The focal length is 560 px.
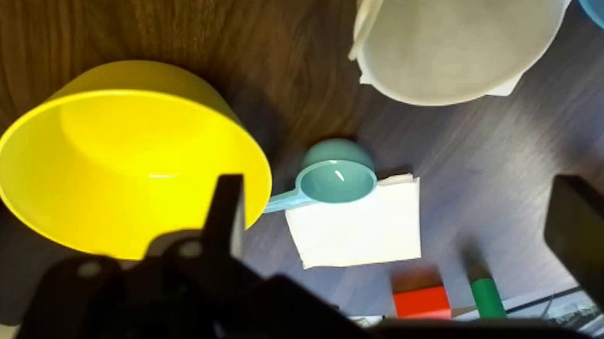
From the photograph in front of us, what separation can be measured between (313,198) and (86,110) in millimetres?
188

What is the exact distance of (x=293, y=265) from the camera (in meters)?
0.606

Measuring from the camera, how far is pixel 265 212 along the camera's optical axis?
0.509 metres

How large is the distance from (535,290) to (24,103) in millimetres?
621

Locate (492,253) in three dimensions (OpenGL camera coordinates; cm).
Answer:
(21.1, -9.2, -63.7)

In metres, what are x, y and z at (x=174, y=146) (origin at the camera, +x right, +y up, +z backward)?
(-0.101, 0.019, -0.440)

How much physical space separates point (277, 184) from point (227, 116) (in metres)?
0.172

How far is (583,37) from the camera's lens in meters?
0.399

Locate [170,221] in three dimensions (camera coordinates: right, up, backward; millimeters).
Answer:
(-106, -41, -454)

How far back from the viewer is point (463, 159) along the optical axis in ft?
1.631

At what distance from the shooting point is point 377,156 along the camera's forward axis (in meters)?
0.481

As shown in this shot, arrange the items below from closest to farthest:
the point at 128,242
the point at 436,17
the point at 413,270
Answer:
1. the point at 436,17
2. the point at 128,242
3. the point at 413,270

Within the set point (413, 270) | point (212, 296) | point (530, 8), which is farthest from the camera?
point (413, 270)

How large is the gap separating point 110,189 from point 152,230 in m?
0.047

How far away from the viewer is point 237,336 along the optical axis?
9.4 centimetres

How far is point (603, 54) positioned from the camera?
0.413 metres

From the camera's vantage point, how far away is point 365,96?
42.2 cm

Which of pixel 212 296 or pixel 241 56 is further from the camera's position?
pixel 241 56

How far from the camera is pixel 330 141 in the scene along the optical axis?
44.7 cm

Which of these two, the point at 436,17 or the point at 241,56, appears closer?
the point at 436,17

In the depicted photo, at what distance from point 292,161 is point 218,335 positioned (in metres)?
0.372

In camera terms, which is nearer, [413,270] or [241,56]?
[241,56]

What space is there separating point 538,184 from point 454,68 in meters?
0.310
